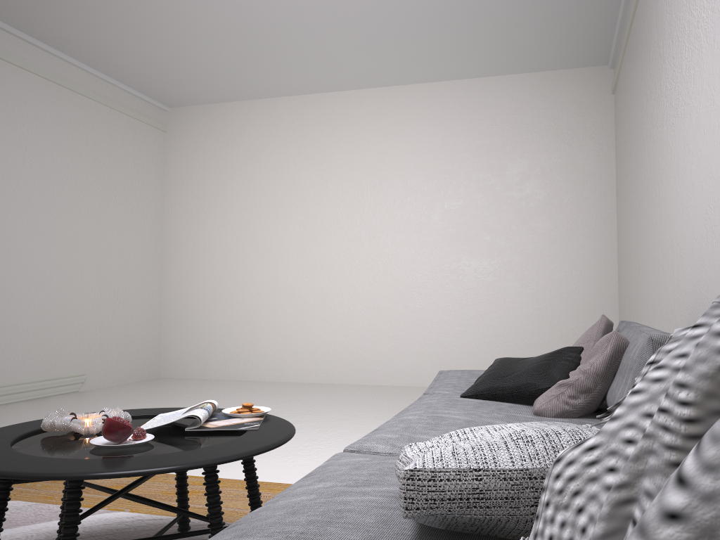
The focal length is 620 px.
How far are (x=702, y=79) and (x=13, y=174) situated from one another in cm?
532

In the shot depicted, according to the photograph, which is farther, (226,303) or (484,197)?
(226,303)

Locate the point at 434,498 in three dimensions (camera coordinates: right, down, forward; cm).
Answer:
(7, 32, 87)

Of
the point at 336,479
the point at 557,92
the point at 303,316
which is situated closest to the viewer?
the point at 336,479

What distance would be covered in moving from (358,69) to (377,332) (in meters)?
2.72

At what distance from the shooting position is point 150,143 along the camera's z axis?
23.6 feet

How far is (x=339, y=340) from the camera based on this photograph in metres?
6.74

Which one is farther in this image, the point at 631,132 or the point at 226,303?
the point at 226,303

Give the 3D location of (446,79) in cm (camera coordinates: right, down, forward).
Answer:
(64, -201, 655)

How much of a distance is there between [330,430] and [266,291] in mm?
3112

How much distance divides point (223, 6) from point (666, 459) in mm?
5254

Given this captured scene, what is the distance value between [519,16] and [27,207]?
14.9ft

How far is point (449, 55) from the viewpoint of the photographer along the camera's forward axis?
593cm

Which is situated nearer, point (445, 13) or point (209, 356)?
point (445, 13)

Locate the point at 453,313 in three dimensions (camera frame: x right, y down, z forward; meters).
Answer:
(0.71, 0.45, 6.43)

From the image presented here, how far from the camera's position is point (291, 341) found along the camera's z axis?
6.90 m

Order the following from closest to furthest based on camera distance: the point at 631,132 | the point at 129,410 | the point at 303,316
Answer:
the point at 129,410, the point at 631,132, the point at 303,316

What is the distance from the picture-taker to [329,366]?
6.76 metres

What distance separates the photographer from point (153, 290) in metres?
7.21

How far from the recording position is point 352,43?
5.66 meters

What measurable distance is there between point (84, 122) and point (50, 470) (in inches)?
220

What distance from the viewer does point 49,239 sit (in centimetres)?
574

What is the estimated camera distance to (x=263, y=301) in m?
7.01
